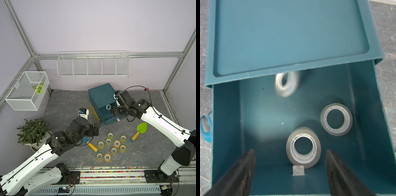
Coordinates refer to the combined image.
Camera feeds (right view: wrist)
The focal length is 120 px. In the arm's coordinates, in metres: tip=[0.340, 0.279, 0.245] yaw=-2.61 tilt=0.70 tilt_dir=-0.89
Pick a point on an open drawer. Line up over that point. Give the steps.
Open drawer: at (226, 125)
Going straight down, the gripper lands at: (295, 143)
Error right in the picture ≈ -0.085 m
Error up in the picture ≈ 0.022 m
Picture right, in the arm's axes = (cos(yaw), sin(yaw)) = (cos(-2.61), sin(-2.61)) = (-0.862, -0.507)
Picture up, in the arm's axes = (-sin(yaw), cos(yaw)) = (0.507, -0.862)
Move = error right × picture right + error up × picture up = -0.085 × (-0.862, -0.507) + 0.022 × (0.507, -0.862) = (0.084, 0.024) m
Goal = tip + move = (0.340, 0.279) + (0.084, 0.024) = (0.424, 0.303) m
Distance to move = √(0.084² + 0.024²) = 0.087 m
Lined up already (within 0.02 m)? 0.087 ≥ 0.02, so no
